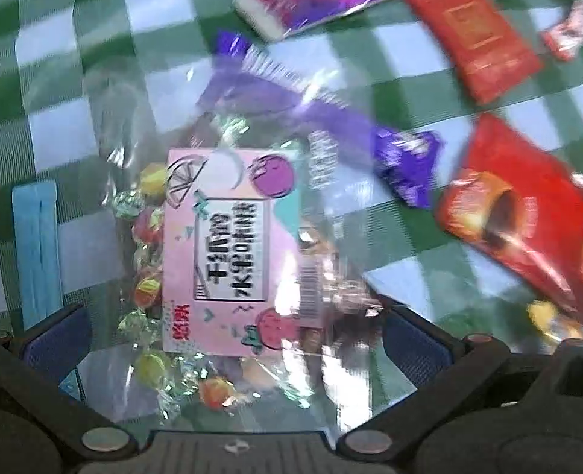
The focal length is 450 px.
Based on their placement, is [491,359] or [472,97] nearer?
[491,359]

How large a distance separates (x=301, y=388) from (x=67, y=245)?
0.11 metres

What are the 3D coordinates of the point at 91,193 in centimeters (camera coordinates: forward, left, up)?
(17.8, 8.5, 1.8)

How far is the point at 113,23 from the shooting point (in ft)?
0.63

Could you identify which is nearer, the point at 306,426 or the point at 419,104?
the point at 306,426

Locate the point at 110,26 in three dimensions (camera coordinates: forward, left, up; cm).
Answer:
(19.1, 8.8, 10.4)

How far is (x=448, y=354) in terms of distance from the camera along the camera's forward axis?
10.0 centimetres

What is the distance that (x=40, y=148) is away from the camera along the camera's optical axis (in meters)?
0.18

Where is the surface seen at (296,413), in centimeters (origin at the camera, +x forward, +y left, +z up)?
(16.3, -0.3, -6.8)

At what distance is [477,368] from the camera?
0.08m

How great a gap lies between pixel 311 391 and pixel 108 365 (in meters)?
0.08

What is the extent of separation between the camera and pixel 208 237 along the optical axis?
0.15 meters

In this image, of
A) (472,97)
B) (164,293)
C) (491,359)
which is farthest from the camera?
(472,97)

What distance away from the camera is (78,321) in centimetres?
12.1

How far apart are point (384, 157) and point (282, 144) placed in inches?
2.00

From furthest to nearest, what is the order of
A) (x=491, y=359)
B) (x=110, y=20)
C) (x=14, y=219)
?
(x=110, y=20) → (x=14, y=219) → (x=491, y=359)

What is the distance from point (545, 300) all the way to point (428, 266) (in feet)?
0.22

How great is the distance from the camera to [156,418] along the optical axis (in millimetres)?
162

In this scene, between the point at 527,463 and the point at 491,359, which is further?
the point at 491,359

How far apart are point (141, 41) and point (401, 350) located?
175 mm

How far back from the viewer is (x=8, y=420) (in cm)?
5.6

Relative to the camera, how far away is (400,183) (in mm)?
191

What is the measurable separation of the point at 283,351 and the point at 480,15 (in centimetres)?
21.0
